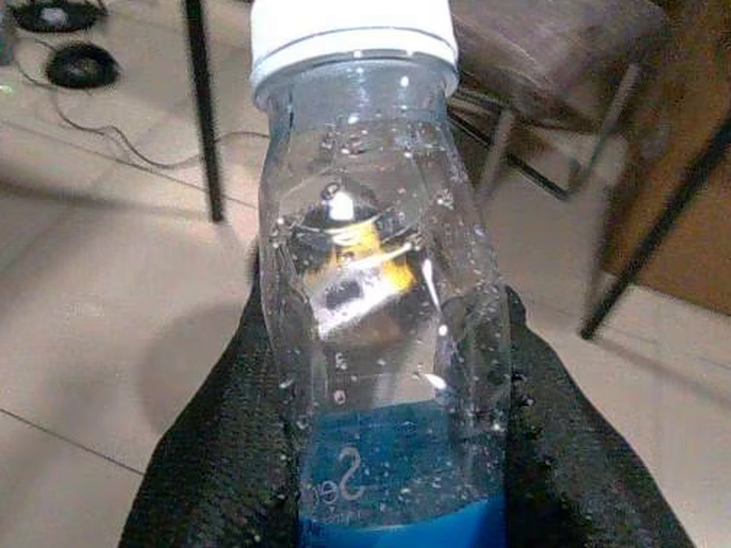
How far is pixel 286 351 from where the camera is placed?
2.74 inches

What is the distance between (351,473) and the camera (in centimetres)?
6.3

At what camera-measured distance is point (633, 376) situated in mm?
1039

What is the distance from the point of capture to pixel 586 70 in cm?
91.9

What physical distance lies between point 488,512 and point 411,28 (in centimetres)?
5.6

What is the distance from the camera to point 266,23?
7.2 centimetres

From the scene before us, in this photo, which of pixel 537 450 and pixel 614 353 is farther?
pixel 614 353

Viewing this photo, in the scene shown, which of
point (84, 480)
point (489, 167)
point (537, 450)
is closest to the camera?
point (537, 450)

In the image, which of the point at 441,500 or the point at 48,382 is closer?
the point at 441,500

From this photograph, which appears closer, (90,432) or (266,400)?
(266,400)

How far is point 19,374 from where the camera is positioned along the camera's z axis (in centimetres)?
90.3

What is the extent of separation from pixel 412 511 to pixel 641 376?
1.097 meters

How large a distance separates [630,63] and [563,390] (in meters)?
1.126

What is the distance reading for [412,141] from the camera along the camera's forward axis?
0.071 meters

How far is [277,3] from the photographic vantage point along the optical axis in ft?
0.234

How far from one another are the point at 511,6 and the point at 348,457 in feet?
3.391

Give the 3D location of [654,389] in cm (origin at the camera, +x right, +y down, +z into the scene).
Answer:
(49.5, 19.7, 102.7)

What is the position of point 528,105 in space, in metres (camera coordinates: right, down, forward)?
(0.240, -0.249, 0.867)

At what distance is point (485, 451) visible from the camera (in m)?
0.066

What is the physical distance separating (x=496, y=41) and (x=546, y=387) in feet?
2.944

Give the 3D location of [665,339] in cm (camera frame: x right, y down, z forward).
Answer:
(55.1, 12.1, 110.3)

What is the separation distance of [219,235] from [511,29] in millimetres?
637

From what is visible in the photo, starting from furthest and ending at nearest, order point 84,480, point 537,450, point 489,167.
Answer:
point 489,167 > point 84,480 > point 537,450
